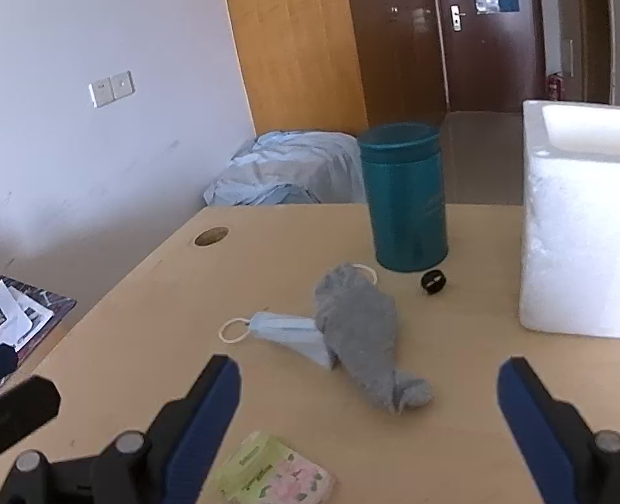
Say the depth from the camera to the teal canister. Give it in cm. 37.3 cm
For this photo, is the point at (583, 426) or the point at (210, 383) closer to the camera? the point at (583, 426)
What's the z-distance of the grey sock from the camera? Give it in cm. 29.4 cm
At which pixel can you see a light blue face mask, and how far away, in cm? (290, 333), 32.7 cm
